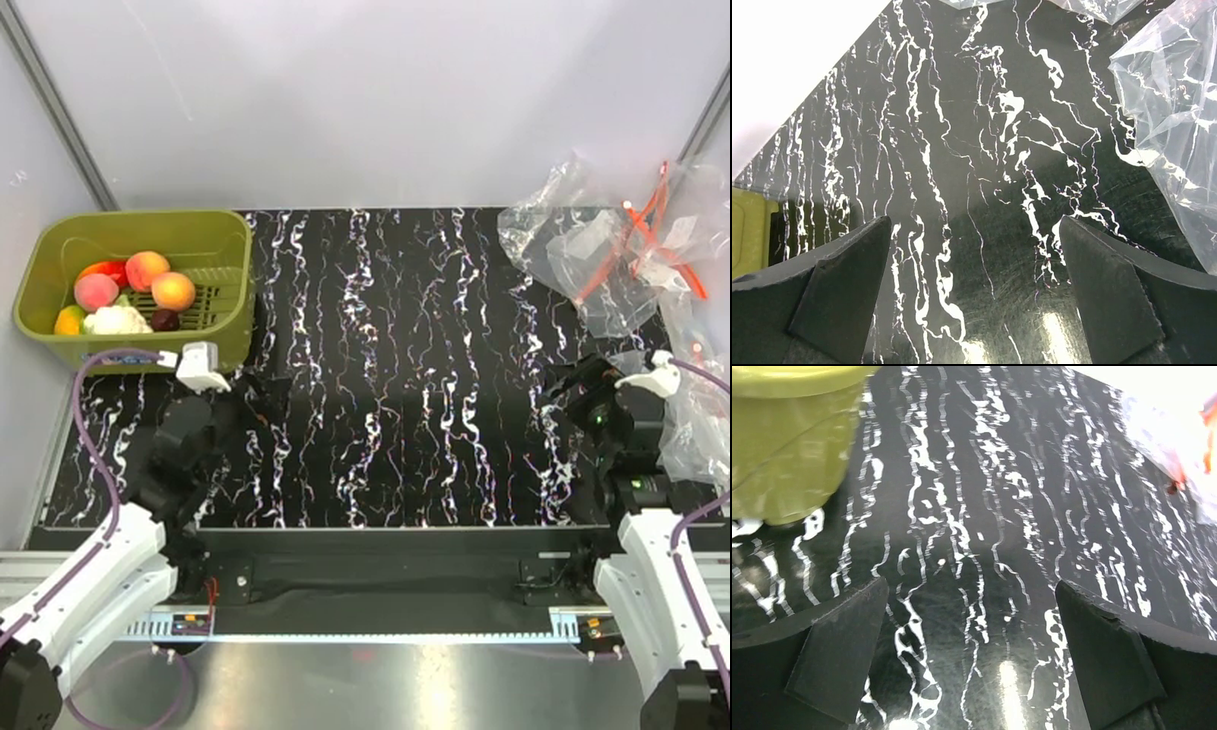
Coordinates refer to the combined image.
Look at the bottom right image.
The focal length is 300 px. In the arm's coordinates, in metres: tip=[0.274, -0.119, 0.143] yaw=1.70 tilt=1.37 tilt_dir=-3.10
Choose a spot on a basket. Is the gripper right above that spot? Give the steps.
Basket: pixel (793, 442)
Going straight down, the gripper lands at: (907, 638)
Error right in the image ≈ -0.102 m
Error up in the image ≈ 0.077 m
Image right, in the arm's axes = (cos(yaw), sin(yaw)) = (cos(1.70), sin(1.70)) = (-0.129, 0.992)
Image up, in the arm's axes = (-sin(yaw), cos(yaw)) = (-0.992, -0.129)
Move = error right × image right + error up × image up = -0.102 × (-0.129, 0.992) + 0.077 × (-0.992, -0.129) = (-0.063, -0.111) m
New position = tip + move = (0.274, -0.119) + (-0.063, -0.111) = (0.211, -0.230) m
Distance to move = √((-0.063)² + (-0.111)²) = 0.128 m
Lined up (within 0.02 m)? 0.128 ≥ 0.02, so no
